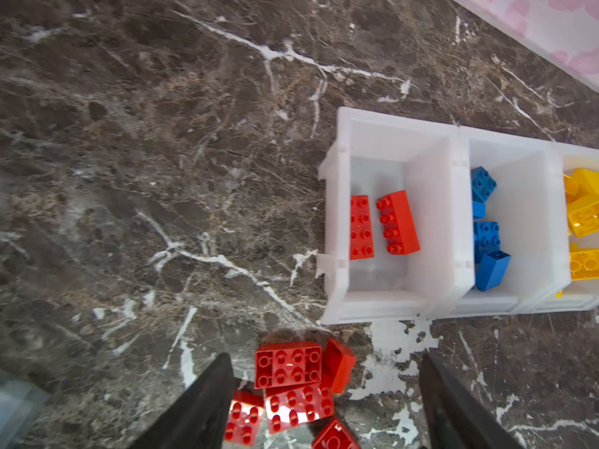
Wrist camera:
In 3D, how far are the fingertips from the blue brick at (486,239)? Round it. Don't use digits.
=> twenty-nine centimetres
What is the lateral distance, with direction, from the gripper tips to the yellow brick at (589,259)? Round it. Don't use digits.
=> thirty-one centimetres right
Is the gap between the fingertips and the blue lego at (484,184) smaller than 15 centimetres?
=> nope
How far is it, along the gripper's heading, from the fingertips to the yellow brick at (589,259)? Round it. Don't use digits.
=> eighteen centimetres
